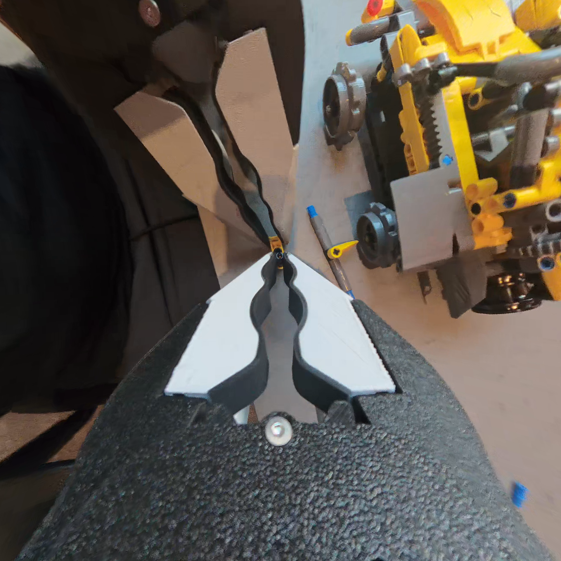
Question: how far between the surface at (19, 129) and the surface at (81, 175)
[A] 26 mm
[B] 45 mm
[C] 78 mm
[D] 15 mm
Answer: B

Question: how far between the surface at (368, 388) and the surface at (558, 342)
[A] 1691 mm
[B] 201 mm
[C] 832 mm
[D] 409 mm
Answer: B

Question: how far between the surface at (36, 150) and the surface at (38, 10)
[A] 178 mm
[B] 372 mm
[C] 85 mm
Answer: A

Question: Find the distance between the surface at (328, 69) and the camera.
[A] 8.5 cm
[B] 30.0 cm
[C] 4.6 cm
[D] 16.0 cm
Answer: D

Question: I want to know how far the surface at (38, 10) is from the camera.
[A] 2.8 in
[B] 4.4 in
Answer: A

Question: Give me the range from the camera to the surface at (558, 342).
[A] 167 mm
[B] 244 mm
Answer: A

